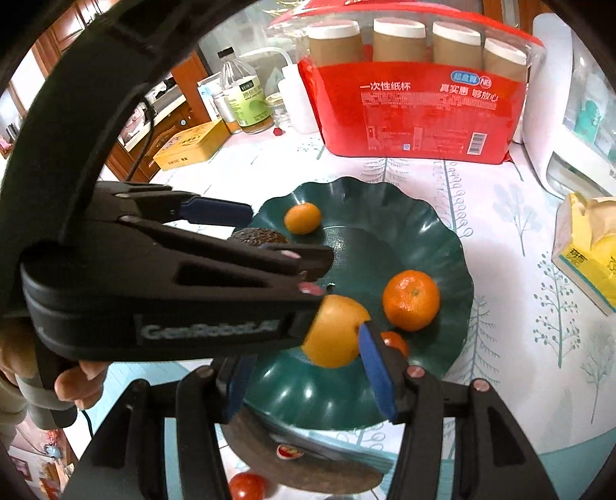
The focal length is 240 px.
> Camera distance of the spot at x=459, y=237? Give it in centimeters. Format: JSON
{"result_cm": 20.6}
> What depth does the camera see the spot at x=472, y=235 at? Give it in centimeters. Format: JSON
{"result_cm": 20.3}
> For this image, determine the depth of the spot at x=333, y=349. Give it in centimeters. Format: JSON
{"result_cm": 14.6}
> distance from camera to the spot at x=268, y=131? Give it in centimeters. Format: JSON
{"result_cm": 41.4}
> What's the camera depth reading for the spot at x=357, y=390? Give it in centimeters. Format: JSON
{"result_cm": 15.8}
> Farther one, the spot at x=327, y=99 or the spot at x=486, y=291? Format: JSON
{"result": "spot at x=327, y=99"}
